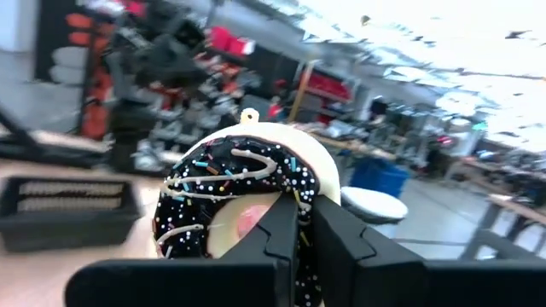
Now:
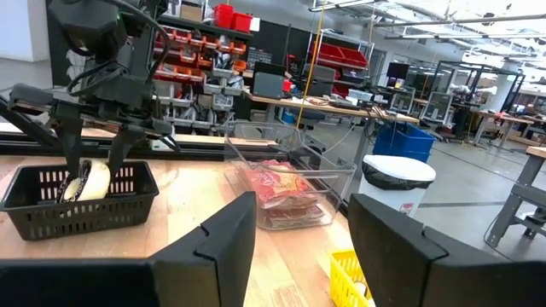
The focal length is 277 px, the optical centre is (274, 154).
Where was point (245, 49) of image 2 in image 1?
[236, 70]
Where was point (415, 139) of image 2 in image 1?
[389, 174]
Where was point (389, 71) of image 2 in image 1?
[370, 107]
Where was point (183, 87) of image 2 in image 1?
[172, 100]
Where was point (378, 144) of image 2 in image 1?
[355, 176]
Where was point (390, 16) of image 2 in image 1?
[375, 56]
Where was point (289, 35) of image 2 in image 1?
[279, 62]
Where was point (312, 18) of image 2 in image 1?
[303, 49]
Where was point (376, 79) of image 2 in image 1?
[358, 113]
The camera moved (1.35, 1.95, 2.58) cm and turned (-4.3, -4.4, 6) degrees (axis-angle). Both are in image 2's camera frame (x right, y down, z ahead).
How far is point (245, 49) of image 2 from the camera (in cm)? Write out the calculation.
In image 1: (236, 70)
Lens distortion: small
With the camera's turn undone = (236, 70) rotated by (4.3, 4.4, -6) degrees = (247, 51)
Shift in x = 247 - 245 = 2 px, too small to triangulate
Depth ≈ 218.6 cm
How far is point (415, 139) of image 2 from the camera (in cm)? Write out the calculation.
In image 1: (389, 174)
Lens distortion: small
With the camera's turn undone = (389, 174) rotated by (4.3, 4.4, -6) degrees = (415, 140)
Shift in y = 140 - 139 = 1 px, too small to triangulate
Depth ≈ 290.1 cm
